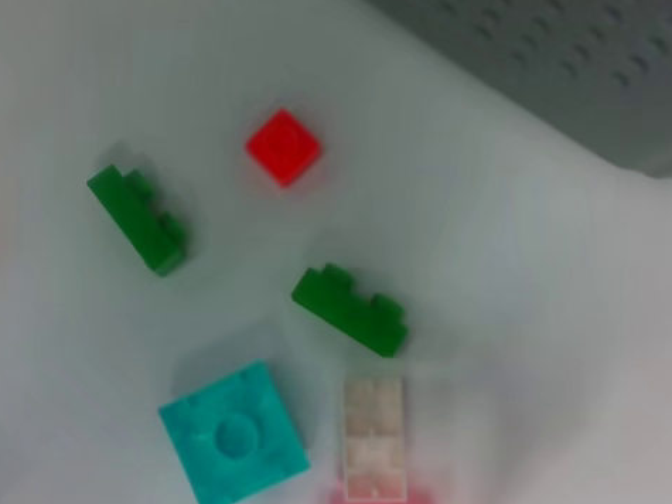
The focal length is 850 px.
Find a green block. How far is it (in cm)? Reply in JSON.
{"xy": [374, 323], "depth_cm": 23.0}
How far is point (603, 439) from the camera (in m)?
0.232
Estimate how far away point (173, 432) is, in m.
0.231
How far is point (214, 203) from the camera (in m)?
0.250
